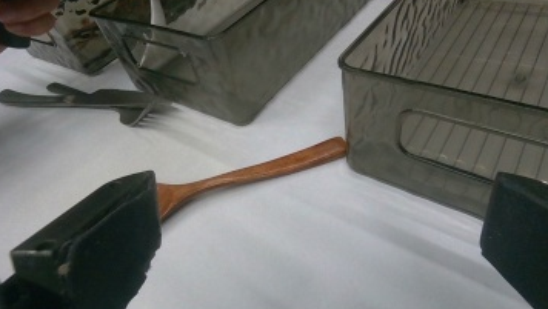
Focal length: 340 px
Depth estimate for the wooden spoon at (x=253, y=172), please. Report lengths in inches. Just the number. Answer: 8.6
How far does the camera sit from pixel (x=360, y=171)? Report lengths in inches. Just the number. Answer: 8.1
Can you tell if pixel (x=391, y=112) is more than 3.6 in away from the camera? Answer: Yep.
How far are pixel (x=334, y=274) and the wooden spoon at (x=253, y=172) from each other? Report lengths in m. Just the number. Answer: 0.083
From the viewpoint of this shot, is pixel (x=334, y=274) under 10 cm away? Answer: Nope.
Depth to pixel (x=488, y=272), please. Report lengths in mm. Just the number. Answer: 154
